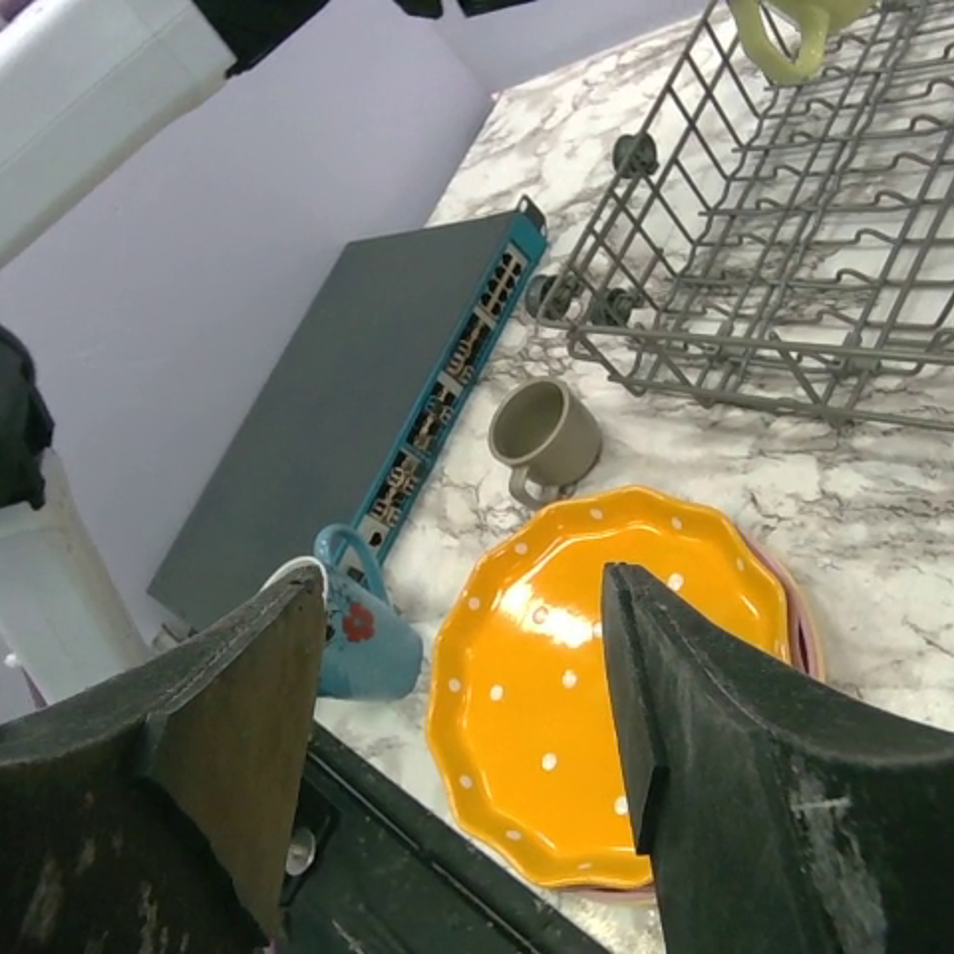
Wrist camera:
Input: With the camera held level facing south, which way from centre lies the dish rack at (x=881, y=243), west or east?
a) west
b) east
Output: a) west
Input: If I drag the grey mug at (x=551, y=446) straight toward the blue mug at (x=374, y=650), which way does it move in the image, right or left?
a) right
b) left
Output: b) left
